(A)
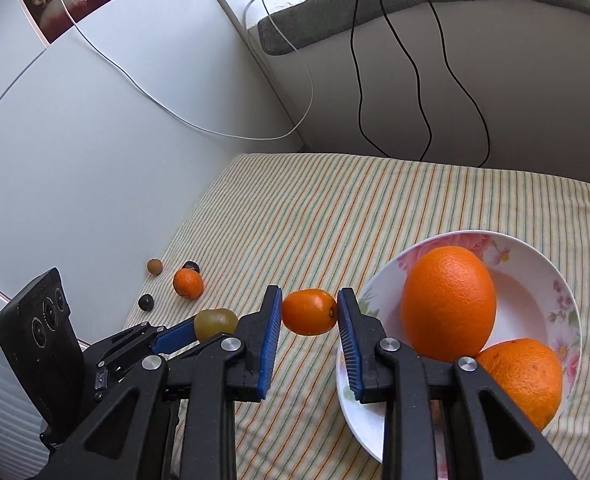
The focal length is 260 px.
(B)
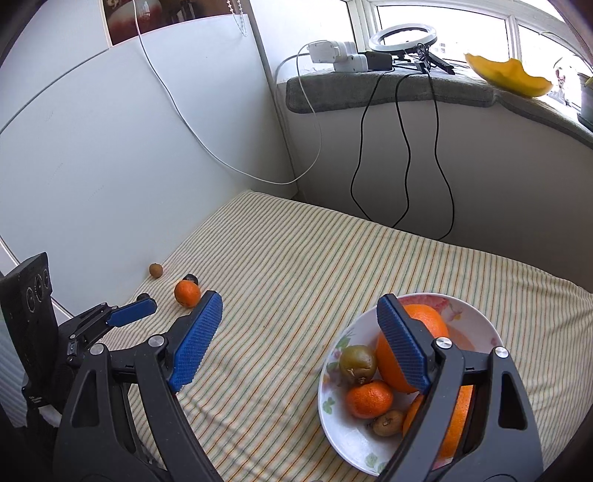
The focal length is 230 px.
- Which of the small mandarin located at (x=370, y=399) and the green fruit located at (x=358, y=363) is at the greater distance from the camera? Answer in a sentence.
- Given the small mandarin located at (x=370, y=399) and the green fruit located at (x=358, y=363), the farther one from the lens is the green fruit.
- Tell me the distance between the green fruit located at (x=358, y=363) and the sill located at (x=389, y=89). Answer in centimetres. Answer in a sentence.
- The distance of the green fruit located at (x=358, y=363) from the sill located at (x=389, y=89) is about 39.3 cm.
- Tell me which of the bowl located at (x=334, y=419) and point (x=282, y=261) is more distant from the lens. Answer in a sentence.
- When the bowl located at (x=334, y=419) and point (x=282, y=261) are compared by camera distance, the farther is point (x=282, y=261).
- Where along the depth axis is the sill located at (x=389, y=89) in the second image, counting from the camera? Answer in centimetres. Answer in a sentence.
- The image puts the sill located at (x=389, y=89) in the second image at a depth of 30.6 cm.
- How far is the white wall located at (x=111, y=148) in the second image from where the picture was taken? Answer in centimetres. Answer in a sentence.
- The distance between the lens and the white wall located at (x=111, y=148) in the second image is 24.8 cm.
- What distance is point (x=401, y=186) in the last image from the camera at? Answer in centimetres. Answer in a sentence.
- Point (x=401, y=186) in the last image has a depth from the camera of 41.4 cm.
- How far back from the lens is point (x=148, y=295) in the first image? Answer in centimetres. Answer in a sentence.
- The image puts point (x=148, y=295) in the first image at a depth of 33.8 cm.
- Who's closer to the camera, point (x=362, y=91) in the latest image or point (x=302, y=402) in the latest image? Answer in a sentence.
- Of point (x=362, y=91) in the latest image and point (x=302, y=402) in the latest image, nearest the camera position is point (x=302, y=402) in the latest image.
